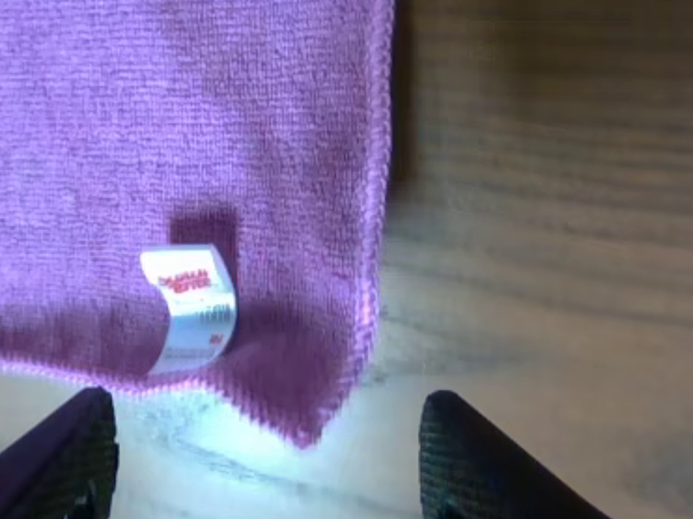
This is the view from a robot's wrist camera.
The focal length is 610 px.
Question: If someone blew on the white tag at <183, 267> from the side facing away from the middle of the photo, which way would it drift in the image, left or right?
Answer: right

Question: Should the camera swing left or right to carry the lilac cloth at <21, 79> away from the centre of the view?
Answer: right

